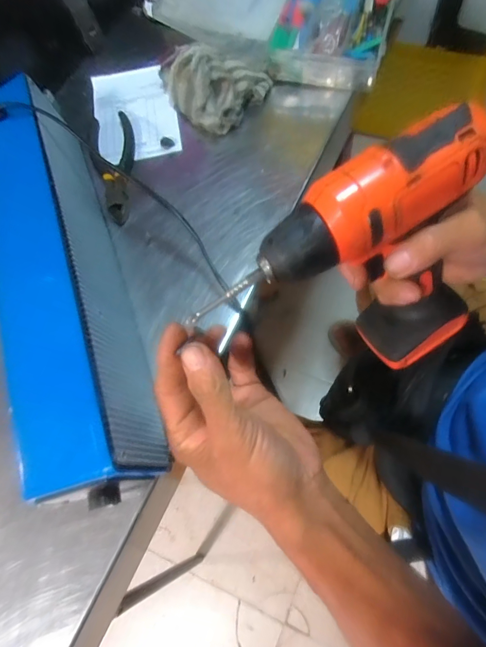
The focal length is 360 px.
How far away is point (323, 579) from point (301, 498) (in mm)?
55

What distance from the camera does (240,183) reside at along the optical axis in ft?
1.30

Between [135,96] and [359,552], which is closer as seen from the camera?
[359,552]

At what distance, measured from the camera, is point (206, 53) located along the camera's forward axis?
435 millimetres

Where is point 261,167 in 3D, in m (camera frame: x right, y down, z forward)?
(0.026, -0.165, 0.401)

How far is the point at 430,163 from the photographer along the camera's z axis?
0.18 meters

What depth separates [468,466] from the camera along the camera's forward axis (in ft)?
0.75

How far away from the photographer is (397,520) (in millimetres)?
357

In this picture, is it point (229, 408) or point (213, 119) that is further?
point (213, 119)

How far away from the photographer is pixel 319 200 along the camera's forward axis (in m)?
0.19

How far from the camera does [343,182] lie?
18.7 centimetres

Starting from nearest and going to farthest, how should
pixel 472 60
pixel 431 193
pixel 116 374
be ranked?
pixel 431 193, pixel 116 374, pixel 472 60

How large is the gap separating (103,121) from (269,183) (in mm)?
220

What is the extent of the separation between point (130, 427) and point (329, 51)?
0.44m

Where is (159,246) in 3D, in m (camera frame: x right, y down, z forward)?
(-0.078, -0.074, 0.380)

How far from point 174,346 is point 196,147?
303 mm

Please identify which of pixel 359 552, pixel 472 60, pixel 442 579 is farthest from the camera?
pixel 472 60

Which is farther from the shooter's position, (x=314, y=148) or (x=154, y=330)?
(x=314, y=148)

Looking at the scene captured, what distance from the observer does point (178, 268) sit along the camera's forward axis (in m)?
0.37

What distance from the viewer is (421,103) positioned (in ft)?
5.04

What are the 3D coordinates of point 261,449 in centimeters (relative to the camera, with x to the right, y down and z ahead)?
(1.3, 7.6, 20.3)

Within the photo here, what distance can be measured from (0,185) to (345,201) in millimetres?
317

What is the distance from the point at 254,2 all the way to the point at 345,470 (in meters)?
0.63
